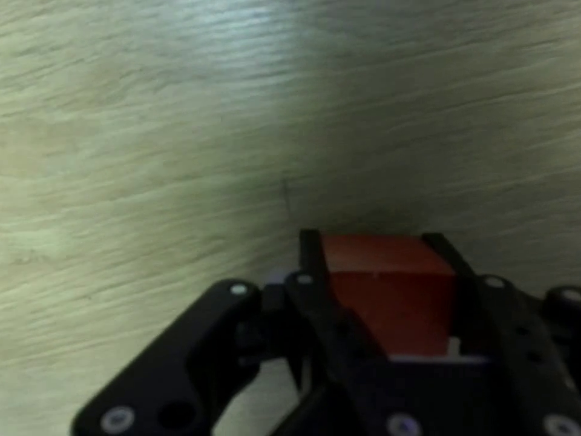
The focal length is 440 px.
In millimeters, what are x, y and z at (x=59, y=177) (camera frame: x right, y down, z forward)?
(-96, -17, 184)

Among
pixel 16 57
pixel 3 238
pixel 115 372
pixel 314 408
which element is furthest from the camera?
pixel 115 372

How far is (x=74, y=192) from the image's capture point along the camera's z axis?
185 mm

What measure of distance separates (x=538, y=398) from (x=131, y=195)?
0.160 metres

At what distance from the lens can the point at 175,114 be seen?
176 millimetres

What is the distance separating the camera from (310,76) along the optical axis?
0.173 meters

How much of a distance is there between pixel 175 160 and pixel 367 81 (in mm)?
83

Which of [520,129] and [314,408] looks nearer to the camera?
[314,408]

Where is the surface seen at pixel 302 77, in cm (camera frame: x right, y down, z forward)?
(0.5, -5.5, 17.3)

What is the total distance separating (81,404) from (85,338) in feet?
0.125

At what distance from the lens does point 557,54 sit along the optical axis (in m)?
0.172

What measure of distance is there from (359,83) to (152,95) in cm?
8.1

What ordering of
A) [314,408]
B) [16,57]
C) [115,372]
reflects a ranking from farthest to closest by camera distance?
1. [115,372]
2. [16,57]
3. [314,408]

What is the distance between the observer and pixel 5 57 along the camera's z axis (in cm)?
16.9

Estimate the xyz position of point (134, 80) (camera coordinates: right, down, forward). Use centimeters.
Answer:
(-6.1, -5.4, 17.3)

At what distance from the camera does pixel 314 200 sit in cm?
18.7

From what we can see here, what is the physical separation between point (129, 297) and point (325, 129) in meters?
0.115

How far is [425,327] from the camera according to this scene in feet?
0.467

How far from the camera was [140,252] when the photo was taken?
194 millimetres

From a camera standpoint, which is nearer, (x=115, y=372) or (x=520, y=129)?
(x=520, y=129)

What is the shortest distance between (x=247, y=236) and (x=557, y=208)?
0.132 metres

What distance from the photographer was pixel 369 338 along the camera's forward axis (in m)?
0.095

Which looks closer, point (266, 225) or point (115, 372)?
point (266, 225)
